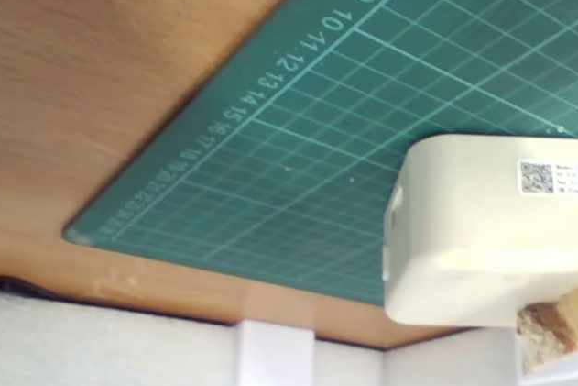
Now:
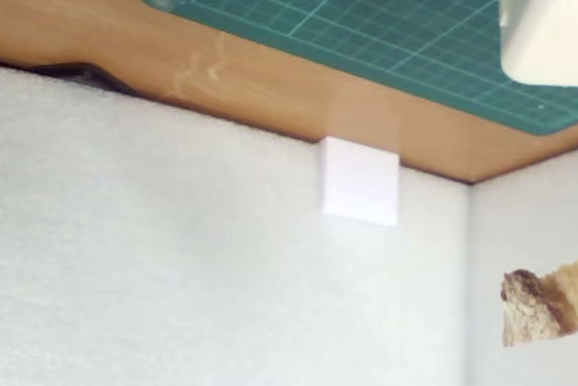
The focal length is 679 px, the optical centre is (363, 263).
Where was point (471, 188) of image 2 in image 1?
[384, 354]
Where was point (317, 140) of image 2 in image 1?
[234, 324]
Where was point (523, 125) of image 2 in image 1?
hidden
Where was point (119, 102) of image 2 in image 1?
[38, 307]
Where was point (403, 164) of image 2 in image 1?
[318, 338]
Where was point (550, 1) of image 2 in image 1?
[417, 286]
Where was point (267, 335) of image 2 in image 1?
out of view
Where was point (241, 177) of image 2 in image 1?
[158, 367]
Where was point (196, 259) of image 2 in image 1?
out of view
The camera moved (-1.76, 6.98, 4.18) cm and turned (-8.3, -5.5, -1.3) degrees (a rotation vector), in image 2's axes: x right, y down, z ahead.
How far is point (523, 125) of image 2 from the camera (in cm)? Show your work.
In image 1: hidden, so can't triangulate
Estimated depth ≈ 55.0 cm
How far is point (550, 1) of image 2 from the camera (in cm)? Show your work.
In image 1: (417, 286)
Lens distortion: small
Corrected for the turn = (417, 286) rotated by (8.3, 5.5, 1.3) degrees = (484, 189)
Parallax in y = 189 − 1 = 188 px
Pixels from centre = 189 − 263 = -74 px
Depth = (focal length × move down − pixels from centre × move ahead) / parallax = (679 × 6.98 − (-74) × 4.18) / 188 = (4739.42 − (-309.32)) / 188 = 5048.74 / 188 = 26.9 cm
